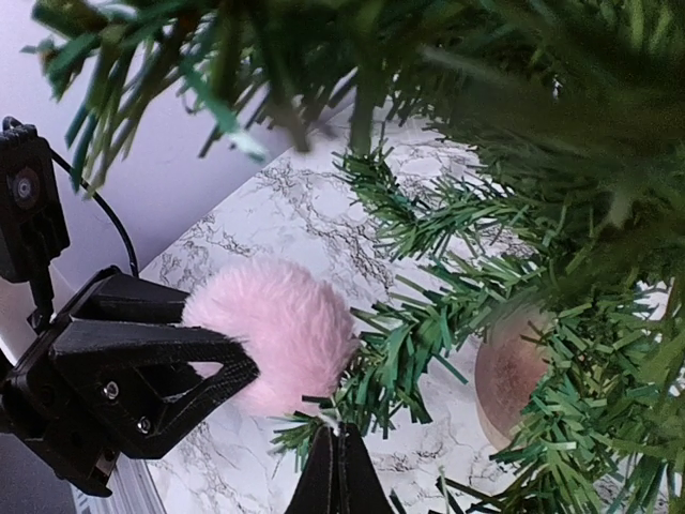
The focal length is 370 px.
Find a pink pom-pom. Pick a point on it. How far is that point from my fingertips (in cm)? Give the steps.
Where the fingertips would meet: at (337, 441), depth ≈ 9.4 cm
Pink pom-pom: at (289, 318), depth ≈ 11.2 cm
Ahead = object depth − fingertip depth = 11.2 − 9.4 = 1.8 cm
Right of the fingertips ≈ -1.5 cm
Down from the fingertips ≈ -3.2 cm
Straight-line distance = √(ahead² + right² + down²) = √(1.8² + (-1.5)² + (-3.2)²) = 4.0 cm
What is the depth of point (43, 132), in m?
0.40
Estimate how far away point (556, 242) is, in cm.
10.8
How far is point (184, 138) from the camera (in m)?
0.55
